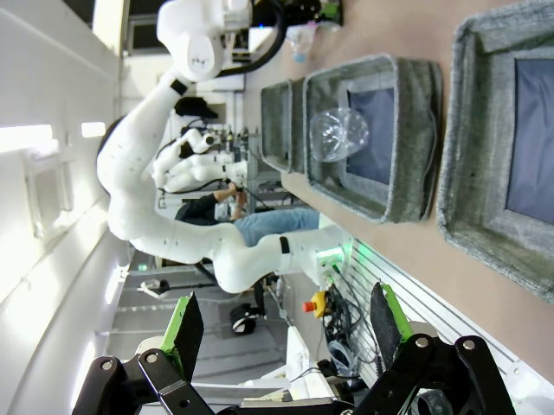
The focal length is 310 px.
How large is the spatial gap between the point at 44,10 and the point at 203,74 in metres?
3.057

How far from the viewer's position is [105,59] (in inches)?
165.81

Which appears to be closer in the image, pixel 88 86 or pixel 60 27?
pixel 60 27

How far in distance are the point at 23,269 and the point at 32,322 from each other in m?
0.429

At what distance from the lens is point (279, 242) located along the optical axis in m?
0.929

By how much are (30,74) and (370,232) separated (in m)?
3.060

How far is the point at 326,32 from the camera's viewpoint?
63.9 cm

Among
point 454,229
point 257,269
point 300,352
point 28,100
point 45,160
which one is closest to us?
point 454,229

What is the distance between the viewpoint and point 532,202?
0.234 meters

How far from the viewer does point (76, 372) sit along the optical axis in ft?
8.023

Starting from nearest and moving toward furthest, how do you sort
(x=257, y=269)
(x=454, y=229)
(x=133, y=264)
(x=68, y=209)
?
1. (x=454, y=229)
2. (x=257, y=269)
3. (x=68, y=209)
4. (x=133, y=264)

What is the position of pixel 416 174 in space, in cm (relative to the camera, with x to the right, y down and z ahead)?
(18.0, -5.1, 37.0)

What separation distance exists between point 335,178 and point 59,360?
2.950 metres

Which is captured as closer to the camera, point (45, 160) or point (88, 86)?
point (45, 160)

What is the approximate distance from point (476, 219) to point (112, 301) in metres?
4.604

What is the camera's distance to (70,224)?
2.974 meters

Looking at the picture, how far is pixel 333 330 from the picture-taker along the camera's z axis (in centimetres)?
101.5

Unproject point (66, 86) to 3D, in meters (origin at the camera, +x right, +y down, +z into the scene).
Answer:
(-2.382, -1.466, 2.849)

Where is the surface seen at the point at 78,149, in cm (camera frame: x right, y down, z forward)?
(-242.4, -81.3, 333.3)

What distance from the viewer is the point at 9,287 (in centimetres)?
164.5

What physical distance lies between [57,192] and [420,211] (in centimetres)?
330.7

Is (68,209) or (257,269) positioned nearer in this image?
(257,269)

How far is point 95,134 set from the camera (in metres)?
3.997
